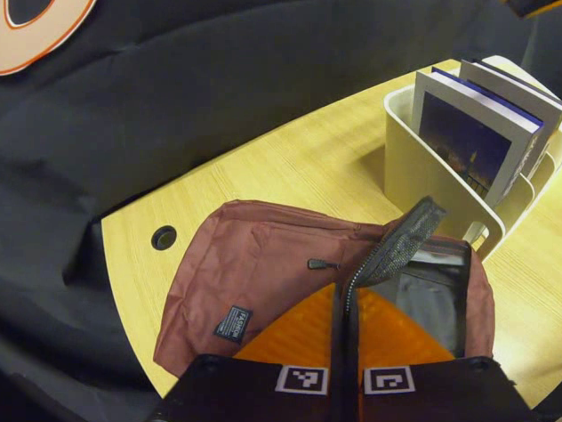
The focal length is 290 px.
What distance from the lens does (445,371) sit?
6.2 cm

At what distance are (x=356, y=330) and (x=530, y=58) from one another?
1267 mm

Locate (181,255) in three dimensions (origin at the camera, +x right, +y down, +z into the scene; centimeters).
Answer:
(-17.0, 8.7, 45.9)

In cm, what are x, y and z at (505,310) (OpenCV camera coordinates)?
(29.3, 17.1, 28.0)

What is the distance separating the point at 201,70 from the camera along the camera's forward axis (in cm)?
37.4

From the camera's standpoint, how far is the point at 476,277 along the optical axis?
266 millimetres

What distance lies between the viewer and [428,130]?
0.31m

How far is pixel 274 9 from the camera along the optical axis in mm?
325

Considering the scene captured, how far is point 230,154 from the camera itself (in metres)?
0.57

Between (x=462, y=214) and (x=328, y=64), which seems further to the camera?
(x=328, y=64)

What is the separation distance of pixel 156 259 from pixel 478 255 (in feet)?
1.65

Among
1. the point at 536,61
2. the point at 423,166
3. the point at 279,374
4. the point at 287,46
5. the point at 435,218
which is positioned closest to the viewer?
the point at 279,374

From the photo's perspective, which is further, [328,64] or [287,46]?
[328,64]

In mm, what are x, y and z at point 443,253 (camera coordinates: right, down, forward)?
(183, 61, 287)

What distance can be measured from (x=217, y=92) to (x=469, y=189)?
1.334ft

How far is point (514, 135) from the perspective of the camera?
0.627ft

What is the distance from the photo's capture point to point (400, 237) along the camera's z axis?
0.16 meters

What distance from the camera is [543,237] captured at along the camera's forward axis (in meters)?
0.32

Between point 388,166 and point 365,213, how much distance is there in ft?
0.32

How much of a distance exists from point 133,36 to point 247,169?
1.129 ft

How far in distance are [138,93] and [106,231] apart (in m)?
0.32

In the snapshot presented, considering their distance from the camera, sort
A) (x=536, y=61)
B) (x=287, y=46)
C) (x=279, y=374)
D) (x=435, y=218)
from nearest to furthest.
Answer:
1. (x=279, y=374)
2. (x=435, y=218)
3. (x=287, y=46)
4. (x=536, y=61)

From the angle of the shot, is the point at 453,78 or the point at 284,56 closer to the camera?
the point at 453,78
